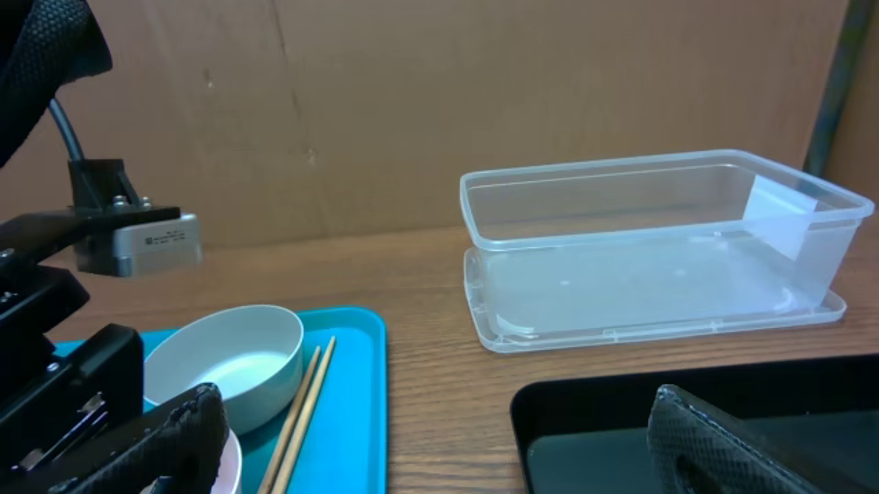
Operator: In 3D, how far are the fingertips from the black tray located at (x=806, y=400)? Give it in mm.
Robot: Around 326 mm, I'd say.
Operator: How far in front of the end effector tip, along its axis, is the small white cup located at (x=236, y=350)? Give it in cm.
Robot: 25.3 cm along the approach axis.
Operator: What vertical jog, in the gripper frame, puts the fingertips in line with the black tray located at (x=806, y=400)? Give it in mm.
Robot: The gripper should go 145 mm down.
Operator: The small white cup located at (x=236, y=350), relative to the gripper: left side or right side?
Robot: left
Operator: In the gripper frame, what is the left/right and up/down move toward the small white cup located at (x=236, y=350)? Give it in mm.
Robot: Move 182 mm left and 183 mm down.
